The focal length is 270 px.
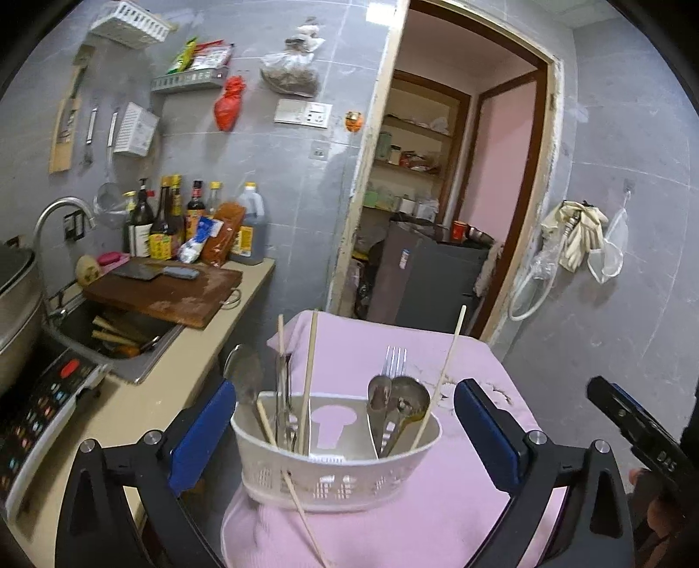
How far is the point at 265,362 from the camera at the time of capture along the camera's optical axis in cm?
107.0

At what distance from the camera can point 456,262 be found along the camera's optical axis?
1317 mm

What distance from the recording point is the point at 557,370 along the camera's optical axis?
0.760 m

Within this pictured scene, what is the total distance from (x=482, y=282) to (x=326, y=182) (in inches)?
39.29

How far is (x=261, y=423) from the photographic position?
0.213m

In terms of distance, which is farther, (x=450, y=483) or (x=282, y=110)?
(x=282, y=110)

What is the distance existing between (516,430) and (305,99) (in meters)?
0.922

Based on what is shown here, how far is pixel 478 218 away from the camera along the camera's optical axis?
5.220 feet

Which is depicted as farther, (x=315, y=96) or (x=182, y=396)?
(x=315, y=96)

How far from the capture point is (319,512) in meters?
0.231

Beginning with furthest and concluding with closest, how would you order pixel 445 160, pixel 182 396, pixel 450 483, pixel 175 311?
1. pixel 445 160
2. pixel 175 311
3. pixel 182 396
4. pixel 450 483

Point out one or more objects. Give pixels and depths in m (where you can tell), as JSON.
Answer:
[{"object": "ladle", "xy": [245, 372], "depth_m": 0.198}, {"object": "white utensil caddy", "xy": [341, 476], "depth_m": 0.195}, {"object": "pink flowered cloth", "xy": [437, 516], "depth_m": 0.239}, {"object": "counter", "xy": [144, 393], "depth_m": 0.295}, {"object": "cleaver", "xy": [140, 271], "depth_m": 0.543}, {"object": "sink", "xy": [109, 337]}]

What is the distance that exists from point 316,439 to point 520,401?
0.460 m

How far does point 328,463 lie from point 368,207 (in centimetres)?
202.7

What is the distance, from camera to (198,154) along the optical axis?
71.4cm

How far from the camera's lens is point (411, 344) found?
0.588 metres

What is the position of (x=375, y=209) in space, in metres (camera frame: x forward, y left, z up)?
(2.055, -0.238, 0.758)

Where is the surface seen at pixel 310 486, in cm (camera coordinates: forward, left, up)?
(20.2, 3.1, -16.6)
